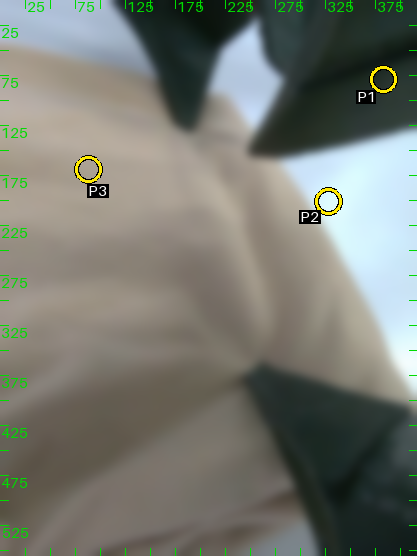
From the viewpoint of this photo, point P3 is 19.8 cm away.
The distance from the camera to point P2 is 26.3 cm.
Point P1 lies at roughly 8.4 cm from the camera.
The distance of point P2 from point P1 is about 18.4 cm.
